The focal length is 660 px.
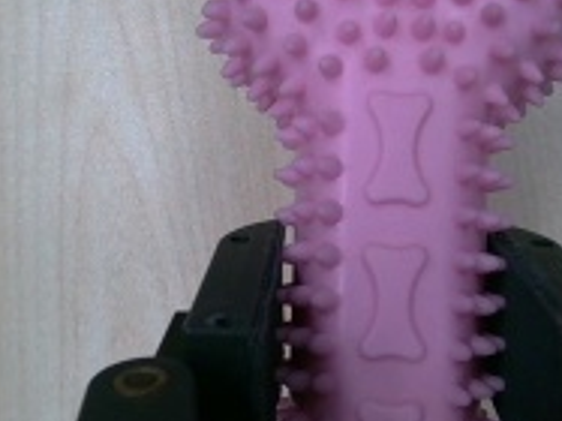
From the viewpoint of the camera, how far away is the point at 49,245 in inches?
5.73

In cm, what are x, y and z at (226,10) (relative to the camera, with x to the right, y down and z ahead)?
(-0.7, -2.5, 8.3)

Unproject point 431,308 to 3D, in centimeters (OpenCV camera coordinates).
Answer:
(1.7, 1.1, 7.3)

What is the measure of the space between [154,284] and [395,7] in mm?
86

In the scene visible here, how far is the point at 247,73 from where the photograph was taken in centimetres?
8.3

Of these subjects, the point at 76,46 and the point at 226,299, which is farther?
the point at 76,46

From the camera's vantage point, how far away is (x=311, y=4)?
7.7 cm

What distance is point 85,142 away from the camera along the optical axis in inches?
5.78

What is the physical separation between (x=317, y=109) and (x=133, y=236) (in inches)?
3.02

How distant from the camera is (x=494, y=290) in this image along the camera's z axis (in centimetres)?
8.3

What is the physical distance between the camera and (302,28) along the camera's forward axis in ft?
0.257

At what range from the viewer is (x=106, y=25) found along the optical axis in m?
0.149

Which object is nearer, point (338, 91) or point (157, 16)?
point (338, 91)

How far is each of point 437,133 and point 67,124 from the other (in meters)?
0.098

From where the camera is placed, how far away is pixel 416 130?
0.074 meters
